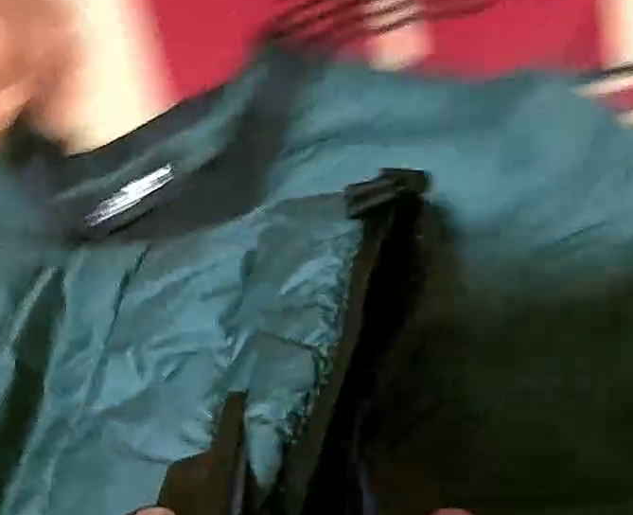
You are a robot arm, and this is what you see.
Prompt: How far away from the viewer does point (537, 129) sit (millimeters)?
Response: 205 millimeters

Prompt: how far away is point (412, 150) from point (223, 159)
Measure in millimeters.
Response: 75 millimeters

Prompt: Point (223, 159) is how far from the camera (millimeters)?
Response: 229 millimeters

